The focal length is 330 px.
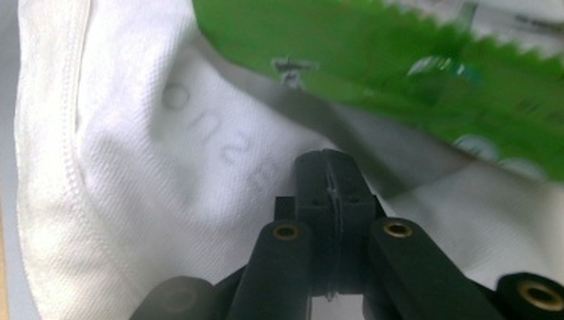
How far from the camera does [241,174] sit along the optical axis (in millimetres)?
89

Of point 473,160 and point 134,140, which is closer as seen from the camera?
point 134,140

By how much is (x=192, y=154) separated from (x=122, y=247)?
29mm

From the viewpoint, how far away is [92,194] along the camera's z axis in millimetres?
80

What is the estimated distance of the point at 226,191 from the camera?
8.8 centimetres

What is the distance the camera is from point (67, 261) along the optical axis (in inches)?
3.22

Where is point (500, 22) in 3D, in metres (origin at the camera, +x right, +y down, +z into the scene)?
(0.091, -0.058, 0.134)

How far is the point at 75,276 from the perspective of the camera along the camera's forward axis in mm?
84

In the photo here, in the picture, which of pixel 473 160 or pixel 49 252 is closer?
pixel 49 252

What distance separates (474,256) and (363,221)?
0.146 ft

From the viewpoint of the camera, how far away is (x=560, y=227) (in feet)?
0.30

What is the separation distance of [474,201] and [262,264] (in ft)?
0.24

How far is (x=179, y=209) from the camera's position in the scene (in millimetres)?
86

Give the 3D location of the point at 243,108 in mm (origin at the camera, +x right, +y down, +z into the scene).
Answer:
(-11, -14, 92)

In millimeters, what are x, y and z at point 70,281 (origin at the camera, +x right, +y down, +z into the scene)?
(-52, 30, 83)

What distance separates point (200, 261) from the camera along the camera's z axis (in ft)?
0.29

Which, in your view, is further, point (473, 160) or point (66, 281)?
point (473, 160)

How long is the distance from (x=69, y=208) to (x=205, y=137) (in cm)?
3.6

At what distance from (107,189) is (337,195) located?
0.182 ft

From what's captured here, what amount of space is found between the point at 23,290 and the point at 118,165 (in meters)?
0.12

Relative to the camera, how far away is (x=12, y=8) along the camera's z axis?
0.743 feet
